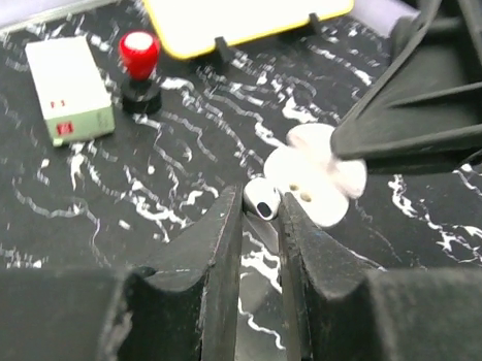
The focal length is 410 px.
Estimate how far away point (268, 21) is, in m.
0.502
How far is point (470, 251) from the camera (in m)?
0.373
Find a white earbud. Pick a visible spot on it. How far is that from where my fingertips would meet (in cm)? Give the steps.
Where the fingertips would meet: at (260, 202), depth ≈ 14.9 cm
White earbud: at (262, 197), depth ≈ 13.7 cm
Ahead = object depth - fingertip depth = 13.7 - 14.9 = -1.2 cm
Right of the fingertips ≈ 0.1 cm
Down from the fingertips ≈ -0.3 cm
Total distance = sqrt(ahead^2 + right^2 + down^2) = sqrt((-1.2)^2 + 0.1^2 + (-0.3)^2) = 1.2 cm
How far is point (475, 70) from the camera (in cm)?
19.6
